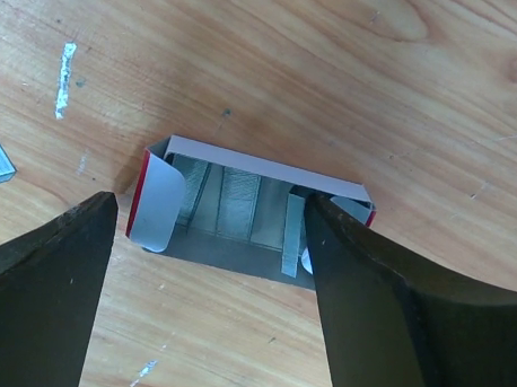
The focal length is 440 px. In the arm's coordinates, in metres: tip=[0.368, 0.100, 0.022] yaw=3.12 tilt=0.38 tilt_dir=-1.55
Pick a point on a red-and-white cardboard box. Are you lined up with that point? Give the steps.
Red-and-white cardboard box: pixel (212, 205)
Going straight down, the gripper lands at: (209, 195)
Gap right in the picture ~ 0.001 m
Gap up in the picture ~ -0.005 m
Picture right, in the arm's axes = (cos(yaw), sin(yaw)) = (cos(3.12), sin(3.12)) = (-1.000, 0.022)
Picture up, in the arm's axes = (-sin(yaw), cos(yaw)) = (-0.022, -1.000)
Move = gap right * picture right + gap up * picture up = 0.001 * (-1.000, 0.022) + (-0.005) * (-0.022, -1.000) = (-0.001, 0.005) m
New position = tip + move = (0.368, 0.100) + (-0.001, 0.005) = (0.367, 0.105) m
Length of the move = sqrt((-0.001)**2 + 0.005**2) = 0.005 m
Lined up (within 0.02 m)? 0.005 < 0.02, so yes
